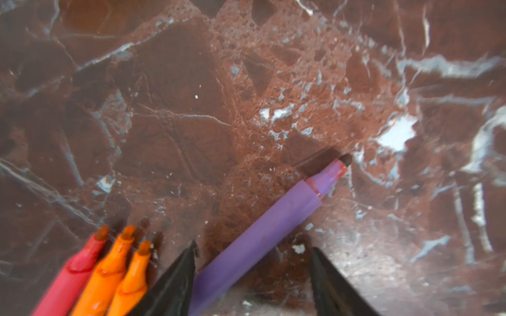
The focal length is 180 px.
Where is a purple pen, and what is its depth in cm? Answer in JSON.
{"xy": [297, 204], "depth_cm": 8.7}
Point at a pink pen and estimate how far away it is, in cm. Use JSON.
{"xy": [60, 296], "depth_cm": 9.9}
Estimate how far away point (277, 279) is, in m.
0.100
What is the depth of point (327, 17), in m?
0.100
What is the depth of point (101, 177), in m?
0.113
